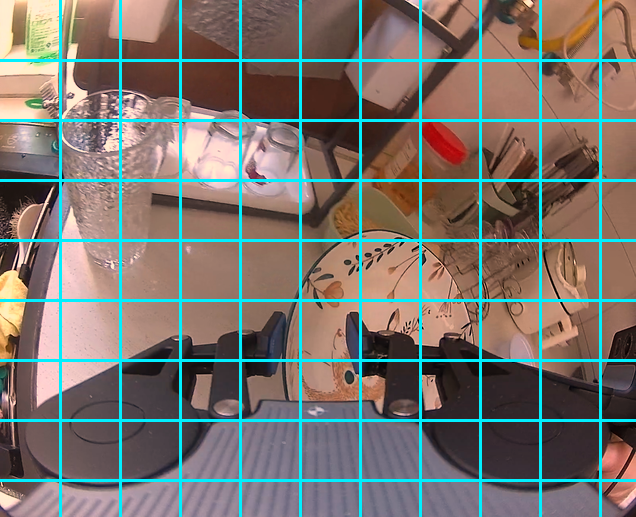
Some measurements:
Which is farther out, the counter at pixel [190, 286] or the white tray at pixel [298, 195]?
The white tray, I'd say.

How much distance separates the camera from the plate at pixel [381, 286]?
About 0.218 meters from the camera.

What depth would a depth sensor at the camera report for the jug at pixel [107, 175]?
0.152 meters, roughly.

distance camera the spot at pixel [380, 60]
Looks like 0.220 meters.

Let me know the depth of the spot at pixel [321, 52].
About 0.215 meters.

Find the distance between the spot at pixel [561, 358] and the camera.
I'd estimate 0.646 meters.

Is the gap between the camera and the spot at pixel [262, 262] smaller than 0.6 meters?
yes

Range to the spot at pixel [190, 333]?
Close to 0.255 meters.

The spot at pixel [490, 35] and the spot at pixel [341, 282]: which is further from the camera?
The spot at pixel [490, 35], it's more distant.

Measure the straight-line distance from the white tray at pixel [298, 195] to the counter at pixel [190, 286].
Somewhere around 0.188 meters.

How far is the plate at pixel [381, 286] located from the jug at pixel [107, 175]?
Around 0.208 meters, point to point.

